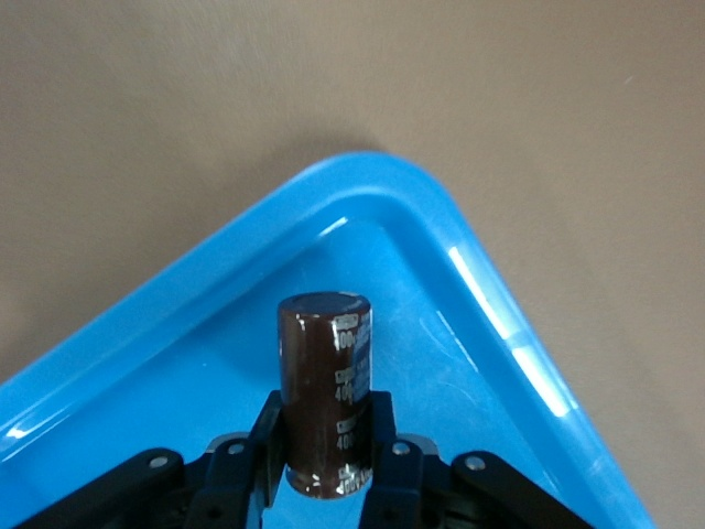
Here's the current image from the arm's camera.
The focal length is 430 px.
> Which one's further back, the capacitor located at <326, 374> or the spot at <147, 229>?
The spot at <147, 229>, it's more distant.
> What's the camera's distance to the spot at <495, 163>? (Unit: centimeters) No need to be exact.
Estimated at 17 cm.
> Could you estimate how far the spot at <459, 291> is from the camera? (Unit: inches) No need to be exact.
The depth is 6 in.
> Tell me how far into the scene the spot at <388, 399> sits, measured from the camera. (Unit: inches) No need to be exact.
About 6 in from the camera.
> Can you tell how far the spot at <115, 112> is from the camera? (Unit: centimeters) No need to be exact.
Around 16 cm.
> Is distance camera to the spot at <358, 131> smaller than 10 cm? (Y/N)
N
